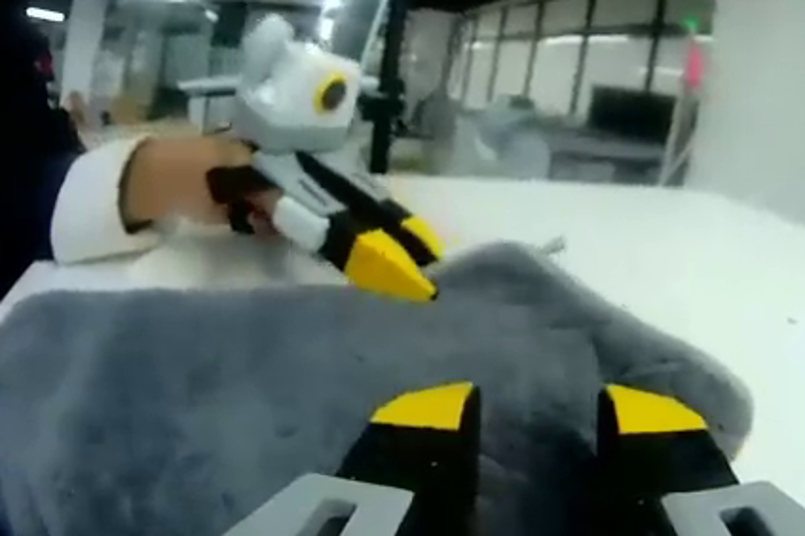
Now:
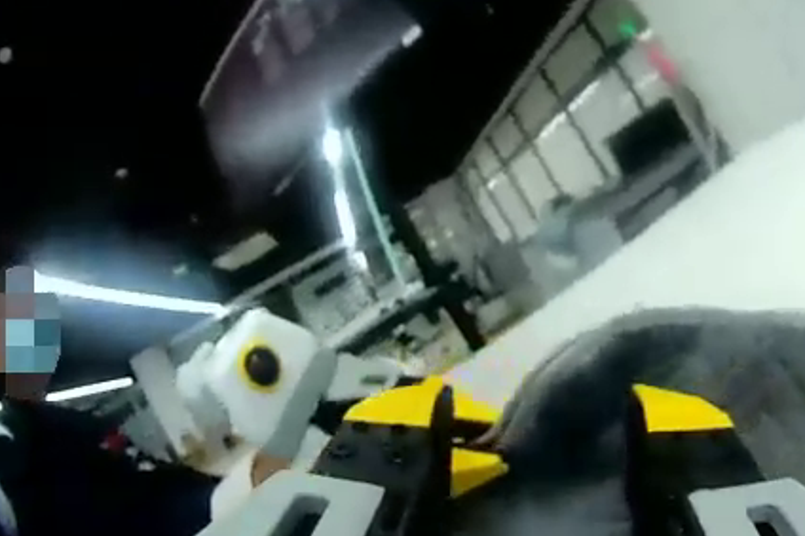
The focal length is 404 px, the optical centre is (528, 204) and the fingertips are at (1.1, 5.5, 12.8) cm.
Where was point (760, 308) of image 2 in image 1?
[672, 333]
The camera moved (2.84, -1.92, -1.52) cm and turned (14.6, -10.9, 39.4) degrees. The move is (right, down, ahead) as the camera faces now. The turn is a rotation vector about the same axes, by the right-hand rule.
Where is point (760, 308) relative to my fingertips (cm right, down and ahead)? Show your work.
In image 1: (672, 333)
Lens distortion: too large to triangulate
Depth ≈ 23.3 cm
Right of the camera ≈ 15.6 cm
Down from the camera ≈ 7.0 cm
From the fingertips = (right, down, depth) − fingertips = (15.6, 7.0, 23.3) − (1.1, 5.5, 12.8) = (14.5, 1.5, 10.5) cm
Would closing now pinch that exact spot? no
